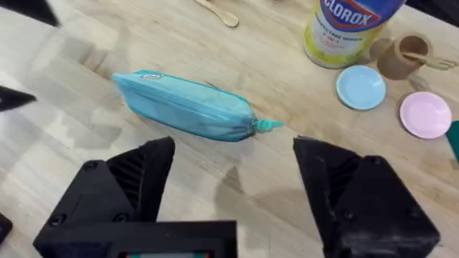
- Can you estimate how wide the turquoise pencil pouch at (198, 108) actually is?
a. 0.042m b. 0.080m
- b
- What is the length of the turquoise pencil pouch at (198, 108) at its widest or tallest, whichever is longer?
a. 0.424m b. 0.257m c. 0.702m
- b
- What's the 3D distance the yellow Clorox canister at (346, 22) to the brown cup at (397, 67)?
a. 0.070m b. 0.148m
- b
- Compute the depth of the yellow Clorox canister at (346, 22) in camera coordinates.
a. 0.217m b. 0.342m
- b
